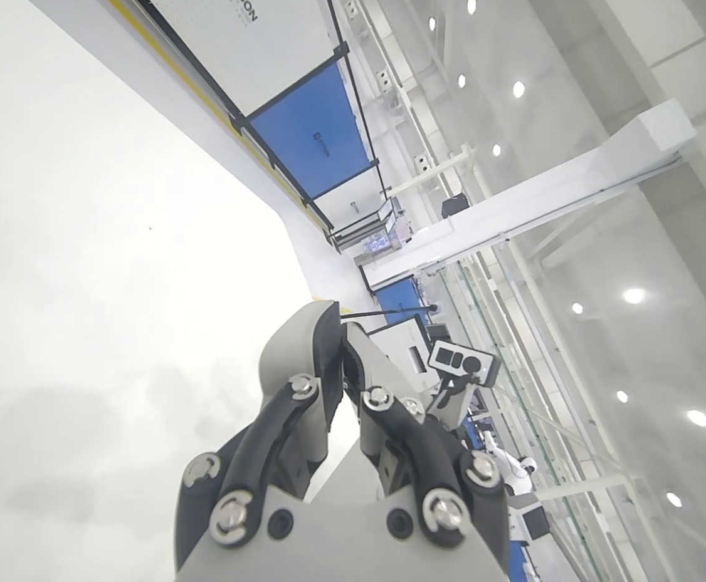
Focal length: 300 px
Find the distance between the spot at pixel (654, 334) and the camera.
1. 1.72 metres 2. 2.86 metres 3. 1.03 metres
Answer: 2.
Find the distance between the spot at pixel (542, 187) and the camera.
1. 4.32 metres 2. 2.99 metres
Answer: 2.
Find the distance between the spot at pixel (442, 93) and the camera.
1. 2.20 metres 2. 4.81 metres
Answer: 2.
Find the distance between the spot at pixel (289, 174) and the camera.
1. 0.60 metres 2. 5.97 metres 3. 1.29 metres 4. 2.77 metres
Answer: 4.
